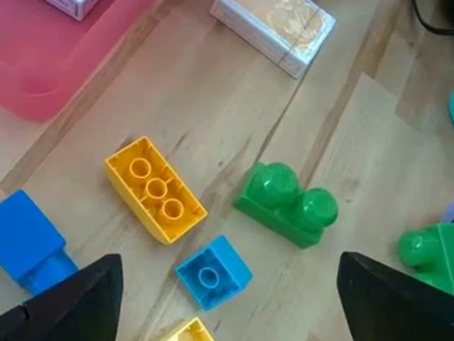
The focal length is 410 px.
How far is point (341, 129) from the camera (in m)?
0.339
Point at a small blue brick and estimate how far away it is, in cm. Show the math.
Location: (215, 275)
Edge pixels: (191, 291), (240, 256)
Apparent span = √((240 - 191)² + (291 - 256)²) = 60 px
Physical span ≈ 3.7 cm
Depth = focal length · physical span / apparent span = 410 · 3.7 / 60 = 25.3 cm
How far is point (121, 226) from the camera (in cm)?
25.7
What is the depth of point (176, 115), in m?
0.295
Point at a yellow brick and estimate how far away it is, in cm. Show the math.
Location: (157, 194)
Edge pixels: (121, 151), (186, 232)
Apparent span = √((186 - 121)² + (232 - 151)²) = 104 px
Physical span ≈ 6.4 cm
Depth = focal length · physical span / apparent span = 410 · 6.4 / 104 = 25.2 cm
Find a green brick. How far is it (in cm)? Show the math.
Location: (296, 211)
Edge pixels: (246, 177), (326, 226)
Apparent span = √((326 - 246)² + (226 - 177)²) = 94 px
Physical span ≈ 6.1 cm
Depth = focal length · physical span / apparent span = 410 · 6.1 / 94 = 26.6 cm
